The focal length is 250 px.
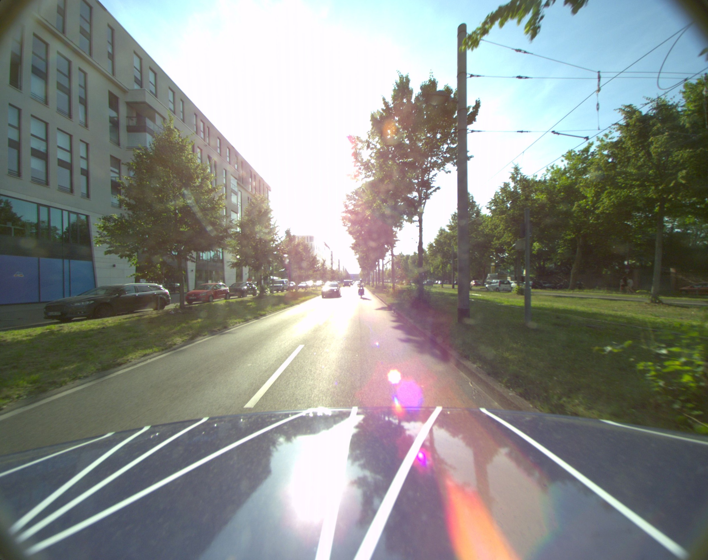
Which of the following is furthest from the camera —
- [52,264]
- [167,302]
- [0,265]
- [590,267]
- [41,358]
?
[590,267]

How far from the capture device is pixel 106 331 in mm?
8036

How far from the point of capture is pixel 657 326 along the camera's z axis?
796cm

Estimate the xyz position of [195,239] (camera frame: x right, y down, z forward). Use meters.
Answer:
(-7.31, -1.97, 11.38)

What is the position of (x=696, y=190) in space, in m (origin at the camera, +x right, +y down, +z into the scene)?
(13.87, -3.75, 10.12)

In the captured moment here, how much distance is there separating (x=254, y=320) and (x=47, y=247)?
1911cm

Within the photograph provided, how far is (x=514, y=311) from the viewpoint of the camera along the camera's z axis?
12.3 meters

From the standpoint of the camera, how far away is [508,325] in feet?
28.0

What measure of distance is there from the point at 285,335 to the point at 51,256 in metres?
22.2

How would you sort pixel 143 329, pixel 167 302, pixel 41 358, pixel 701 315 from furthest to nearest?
1. pixel 167 302
2. pixel 701 315
3. pixel 143 329
4. pixel 41 358

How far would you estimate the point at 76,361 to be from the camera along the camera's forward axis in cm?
524

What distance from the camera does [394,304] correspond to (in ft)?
49.8

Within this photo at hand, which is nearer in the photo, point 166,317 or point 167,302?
point 166,317

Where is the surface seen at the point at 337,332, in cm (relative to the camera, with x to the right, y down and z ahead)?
(-58, 162, 817)

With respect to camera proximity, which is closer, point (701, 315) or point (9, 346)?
point (9, 346)

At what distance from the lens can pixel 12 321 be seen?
36.0ft

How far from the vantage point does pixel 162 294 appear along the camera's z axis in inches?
527

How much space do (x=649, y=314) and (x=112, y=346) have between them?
19.4m

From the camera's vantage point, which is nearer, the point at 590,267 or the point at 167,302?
the point at 167,302

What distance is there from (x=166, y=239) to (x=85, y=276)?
1589 centimetres

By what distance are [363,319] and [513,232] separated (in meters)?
17.6

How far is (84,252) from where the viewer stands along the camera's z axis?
20.0 m

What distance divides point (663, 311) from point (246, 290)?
27565 millimetres
